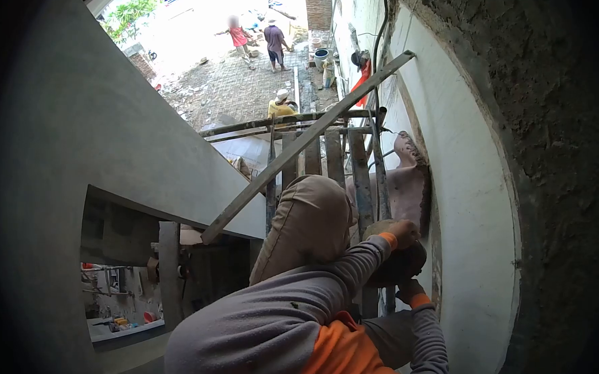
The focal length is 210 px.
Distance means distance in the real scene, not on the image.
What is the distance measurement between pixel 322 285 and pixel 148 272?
189.8 cm

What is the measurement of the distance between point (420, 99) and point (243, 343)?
120.8 centimetres

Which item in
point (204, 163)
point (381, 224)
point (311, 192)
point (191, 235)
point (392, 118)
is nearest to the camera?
point (311, 192)

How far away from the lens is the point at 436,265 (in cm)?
82.1

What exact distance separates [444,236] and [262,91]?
4306mm

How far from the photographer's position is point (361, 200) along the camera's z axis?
0.818 m

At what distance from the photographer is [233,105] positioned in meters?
4.076

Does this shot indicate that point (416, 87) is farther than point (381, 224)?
Yes

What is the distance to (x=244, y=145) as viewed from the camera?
1.940m

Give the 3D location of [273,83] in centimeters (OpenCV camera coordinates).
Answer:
(-59.0, -232.8, 420.2)

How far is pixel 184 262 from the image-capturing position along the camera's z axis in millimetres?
1499

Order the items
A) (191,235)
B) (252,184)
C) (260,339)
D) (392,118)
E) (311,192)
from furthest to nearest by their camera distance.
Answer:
(191,235)
(392,118)
(252,184)
(311,192)
(260,339)

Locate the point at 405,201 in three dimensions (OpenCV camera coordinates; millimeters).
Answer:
(629, 86, 1112)

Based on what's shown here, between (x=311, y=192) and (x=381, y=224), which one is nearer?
(x=311, y=192)

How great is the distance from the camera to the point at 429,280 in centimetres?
87.3

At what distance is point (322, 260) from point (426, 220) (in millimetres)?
880

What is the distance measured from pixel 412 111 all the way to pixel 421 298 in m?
1.038

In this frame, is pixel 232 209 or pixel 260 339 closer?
pixel 260 339

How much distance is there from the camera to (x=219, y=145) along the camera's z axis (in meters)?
1.926

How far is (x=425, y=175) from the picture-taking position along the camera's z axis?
93.9cm

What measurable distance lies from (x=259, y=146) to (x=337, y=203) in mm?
1789

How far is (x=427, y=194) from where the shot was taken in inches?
36.74

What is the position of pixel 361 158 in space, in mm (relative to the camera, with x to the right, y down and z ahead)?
(264, -122, 855)
